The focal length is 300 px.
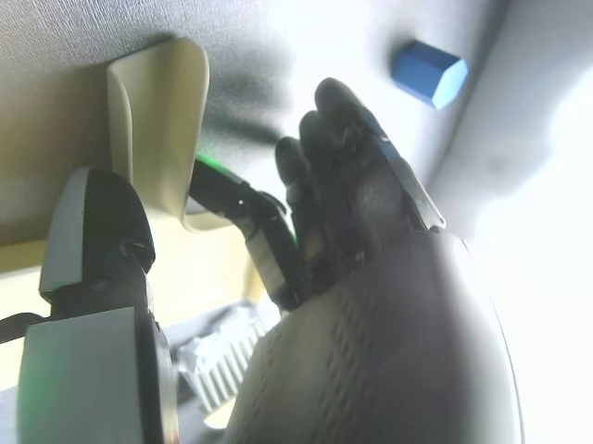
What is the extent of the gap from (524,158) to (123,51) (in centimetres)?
32.9

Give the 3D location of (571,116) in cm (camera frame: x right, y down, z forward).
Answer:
(21.3, -10.1, 25.2)

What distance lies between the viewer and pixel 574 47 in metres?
0.227

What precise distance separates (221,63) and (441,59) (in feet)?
0.443

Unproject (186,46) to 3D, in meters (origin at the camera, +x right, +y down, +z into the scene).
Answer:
(-0.046, -0.067, 0.108)

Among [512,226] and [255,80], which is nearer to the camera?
[255,80]

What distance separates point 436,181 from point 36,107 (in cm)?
38.7

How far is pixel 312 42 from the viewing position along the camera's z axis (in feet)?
0.492

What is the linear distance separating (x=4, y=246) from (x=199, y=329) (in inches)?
5.79

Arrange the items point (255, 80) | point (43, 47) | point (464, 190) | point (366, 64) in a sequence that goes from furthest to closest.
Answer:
point (464, 190) → point (366, 64) → point (255, 80) → point (43, 47)

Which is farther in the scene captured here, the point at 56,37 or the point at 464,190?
the point at 464,190

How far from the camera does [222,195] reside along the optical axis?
134 mm

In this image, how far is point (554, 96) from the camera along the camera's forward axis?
25.2cm

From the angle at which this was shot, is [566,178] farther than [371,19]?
Yes

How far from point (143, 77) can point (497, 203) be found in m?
0.353

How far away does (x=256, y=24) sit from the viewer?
126 millimetres

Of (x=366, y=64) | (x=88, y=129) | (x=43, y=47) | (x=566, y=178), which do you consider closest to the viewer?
(x=43, y=47)

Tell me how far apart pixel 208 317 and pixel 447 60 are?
243 millimetres

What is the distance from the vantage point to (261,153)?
173 millimetres

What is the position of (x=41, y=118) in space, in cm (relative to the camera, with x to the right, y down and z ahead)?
(-9.0, -3.8, 9.7)

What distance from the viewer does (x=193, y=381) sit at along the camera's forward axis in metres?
0.267

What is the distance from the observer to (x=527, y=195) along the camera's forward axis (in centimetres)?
31.3

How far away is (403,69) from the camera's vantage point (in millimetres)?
201
